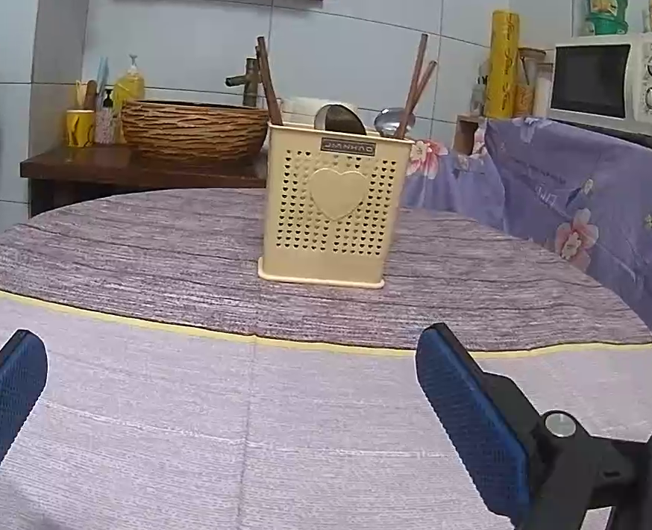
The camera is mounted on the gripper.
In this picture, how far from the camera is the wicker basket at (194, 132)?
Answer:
Maybe 94.9 centimeters.
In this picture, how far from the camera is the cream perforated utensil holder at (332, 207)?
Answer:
Maybe 44.1 centimeters.
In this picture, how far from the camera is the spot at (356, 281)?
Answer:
Maybe 47.8 centimeters.
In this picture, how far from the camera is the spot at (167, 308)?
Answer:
Maybe 36.8 centimeters.
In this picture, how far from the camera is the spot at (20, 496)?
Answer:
Maybe 16.0 centimeters.
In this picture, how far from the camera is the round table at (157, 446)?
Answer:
Maybe 22.2 centimeters.
